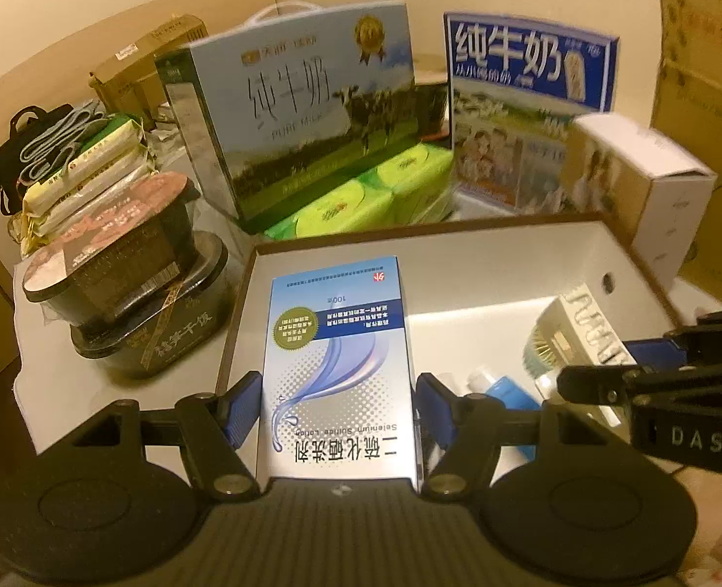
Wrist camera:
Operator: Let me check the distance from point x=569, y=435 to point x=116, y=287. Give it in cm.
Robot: Between point x=569, y=435 and point x=116, y=287, the distance is 35.0 cm.
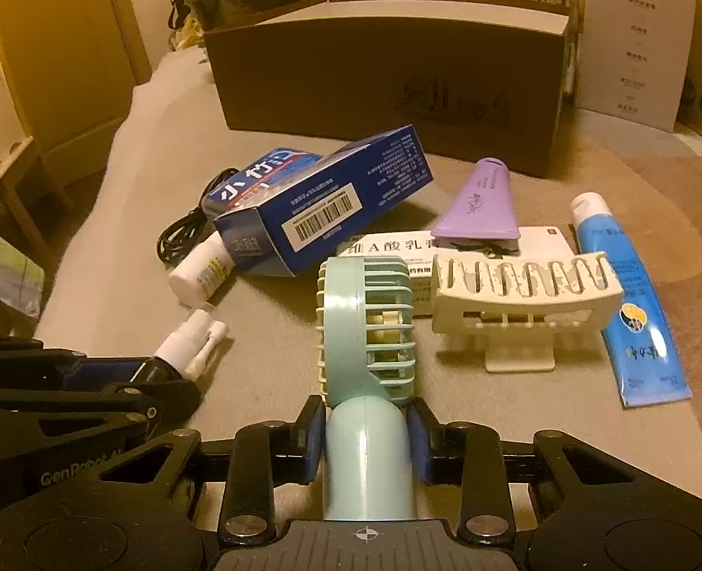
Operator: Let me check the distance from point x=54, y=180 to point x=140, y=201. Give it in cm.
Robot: Between point x=54, y=180 and point x=140, y=201, the distance is 138.6 cm.
